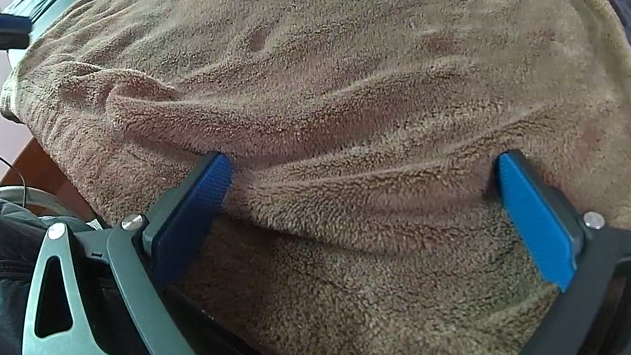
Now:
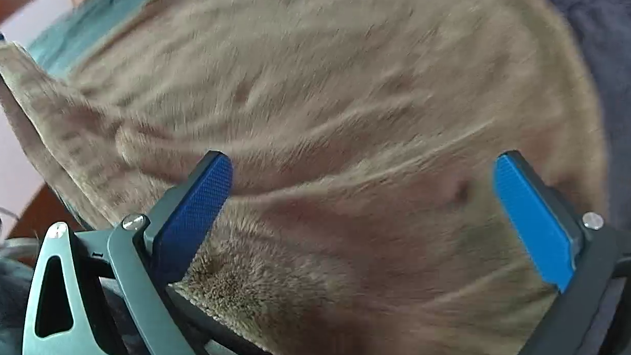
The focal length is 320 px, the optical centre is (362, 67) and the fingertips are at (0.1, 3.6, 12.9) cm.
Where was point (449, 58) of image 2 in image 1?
[493, 26]
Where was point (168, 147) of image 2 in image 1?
[167, 105]
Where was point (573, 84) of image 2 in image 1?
[624, 71]
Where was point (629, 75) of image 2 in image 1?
out of view
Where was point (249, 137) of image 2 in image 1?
[263, 90]
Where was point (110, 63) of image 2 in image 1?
[114, 0]
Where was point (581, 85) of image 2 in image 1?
out of view
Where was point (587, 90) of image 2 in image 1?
out of view
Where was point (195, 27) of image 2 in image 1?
out of view
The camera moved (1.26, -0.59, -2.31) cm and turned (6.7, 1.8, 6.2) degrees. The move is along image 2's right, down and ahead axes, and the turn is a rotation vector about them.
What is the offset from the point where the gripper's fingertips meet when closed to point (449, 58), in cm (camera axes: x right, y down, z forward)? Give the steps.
In image 1: (493, 26)
Lens distortion: too large to triangulate
Estimated depth ≈ 19.4 cm
Right of the camera = (x - centre x) · depth / focal length = (449 - 362) · 19.4 / 320 = 5.3 cm
Down from the camera = (y - centre y) · depth / focal length = (58 - 67) · 19.4 / 320 = -0.5 cm
From the fingertips = (right, down, depth) - fingertips = (5.3, -0.5, 19.4) - (0.1, 3.6, 12.9) = (5.2, -4.1, 6.5) cm
Is that point where the fingertips would close? no
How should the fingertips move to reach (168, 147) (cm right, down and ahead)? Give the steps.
In image 1: (167, 105)
Lens distortion: too large to triangulate
Estimated depth ≈ 14.2 cm
Right of the camera ≈ -10.2 cm
Down from the camera ≈ 4.2 cm
From the fingertips = (right, down, depth) - fingertips = (-10.2, 4.2, 14.2) - (0.1, 3.6, 12.9) = (-10.3, 0.6, 1.3) cm
Is that point where the fingertips would close? no
